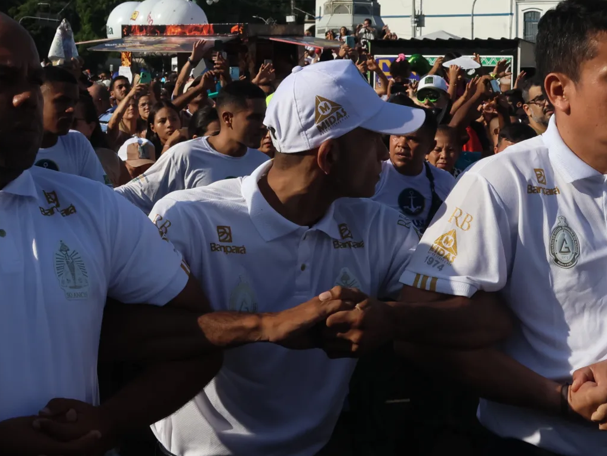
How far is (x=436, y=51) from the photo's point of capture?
3304 centimetres

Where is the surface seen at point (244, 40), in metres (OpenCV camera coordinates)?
(-1.33, -4.23, 24.30)

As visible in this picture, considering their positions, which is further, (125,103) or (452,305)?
(125,103)

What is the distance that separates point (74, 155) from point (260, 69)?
6.72 m

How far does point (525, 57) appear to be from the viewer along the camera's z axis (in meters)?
18.7

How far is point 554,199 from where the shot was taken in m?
3.07

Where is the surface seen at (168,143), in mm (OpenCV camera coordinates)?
(-1014, -639, 8141)

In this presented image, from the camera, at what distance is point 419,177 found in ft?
22.0

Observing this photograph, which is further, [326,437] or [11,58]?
[326,437]

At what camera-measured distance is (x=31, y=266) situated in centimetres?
251

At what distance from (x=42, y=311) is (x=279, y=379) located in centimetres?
90

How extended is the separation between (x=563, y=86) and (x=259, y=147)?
13.1 feet

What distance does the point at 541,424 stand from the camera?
9.99 feet

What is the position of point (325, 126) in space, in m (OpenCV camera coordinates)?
(0.06, -0.29, 3.15)

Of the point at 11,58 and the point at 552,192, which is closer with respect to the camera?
the point at 11,58

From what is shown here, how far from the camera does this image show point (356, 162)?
3207mm

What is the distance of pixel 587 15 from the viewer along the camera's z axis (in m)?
3.08

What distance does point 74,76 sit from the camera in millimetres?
6900

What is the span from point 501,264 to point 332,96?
685mm

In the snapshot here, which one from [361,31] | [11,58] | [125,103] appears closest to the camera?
[11,58]

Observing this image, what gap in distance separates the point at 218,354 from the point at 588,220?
43.4 inches

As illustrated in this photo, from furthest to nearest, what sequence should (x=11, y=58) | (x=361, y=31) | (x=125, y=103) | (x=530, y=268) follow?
(x=361, y=31)
(x=125, y=103)
(x=530, y=268)
(x=11, y=58)

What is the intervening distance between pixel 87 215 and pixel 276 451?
0.93 metres
